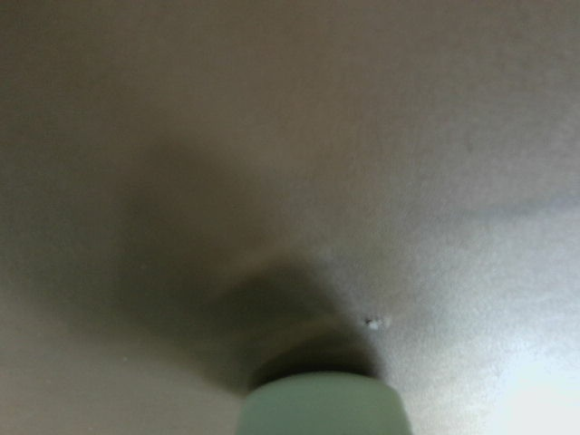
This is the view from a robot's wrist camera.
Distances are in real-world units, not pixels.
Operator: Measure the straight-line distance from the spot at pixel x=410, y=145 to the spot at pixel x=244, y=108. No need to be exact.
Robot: about 3 cm
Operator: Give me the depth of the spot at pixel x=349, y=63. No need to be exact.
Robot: about 7 cm
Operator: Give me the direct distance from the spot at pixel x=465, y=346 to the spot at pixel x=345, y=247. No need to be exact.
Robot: about 6 cm
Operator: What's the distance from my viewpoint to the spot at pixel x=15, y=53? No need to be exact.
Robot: about 6 cm
